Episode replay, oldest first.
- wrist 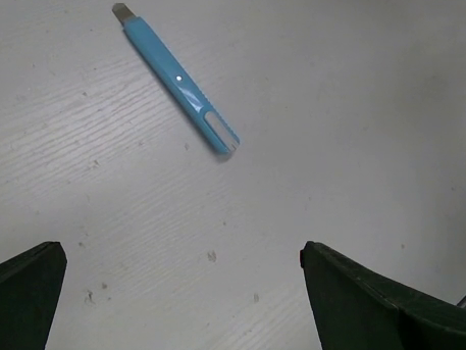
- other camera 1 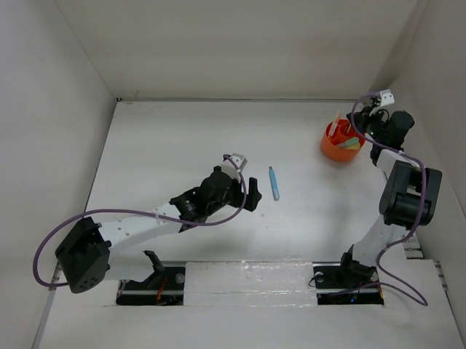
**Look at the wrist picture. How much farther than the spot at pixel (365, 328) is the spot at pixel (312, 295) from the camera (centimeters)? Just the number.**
4.4

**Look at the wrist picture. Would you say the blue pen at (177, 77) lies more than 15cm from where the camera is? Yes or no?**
yes

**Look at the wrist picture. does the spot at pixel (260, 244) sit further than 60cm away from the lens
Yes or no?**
no

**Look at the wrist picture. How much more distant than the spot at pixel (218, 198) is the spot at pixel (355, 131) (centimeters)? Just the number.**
6.8

